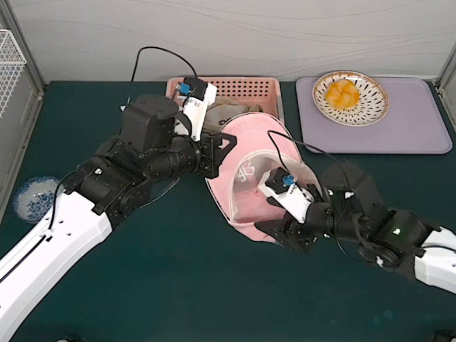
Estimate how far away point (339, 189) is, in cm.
58.7
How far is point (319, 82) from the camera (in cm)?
119.1
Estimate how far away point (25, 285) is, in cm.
43.0
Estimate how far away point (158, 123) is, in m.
0.536
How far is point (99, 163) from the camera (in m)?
0.536
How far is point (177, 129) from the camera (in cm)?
55.9
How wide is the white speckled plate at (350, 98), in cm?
20.1
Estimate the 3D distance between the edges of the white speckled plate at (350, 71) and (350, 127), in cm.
17.5
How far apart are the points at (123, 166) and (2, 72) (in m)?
0.347
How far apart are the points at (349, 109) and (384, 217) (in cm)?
57.7
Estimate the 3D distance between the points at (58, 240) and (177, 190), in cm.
20.4
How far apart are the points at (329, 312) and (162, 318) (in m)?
0.330
